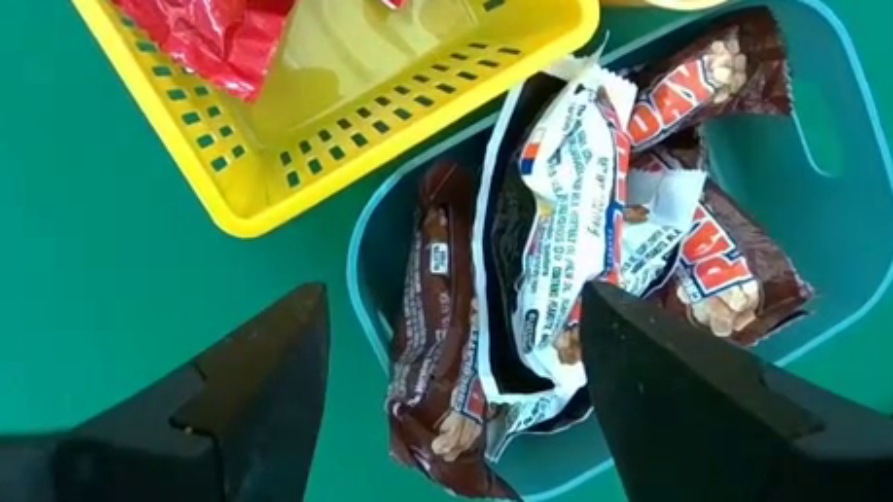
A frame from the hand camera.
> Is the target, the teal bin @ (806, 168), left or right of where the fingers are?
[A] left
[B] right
[B]
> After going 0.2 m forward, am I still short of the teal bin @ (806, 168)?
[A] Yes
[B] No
[B]
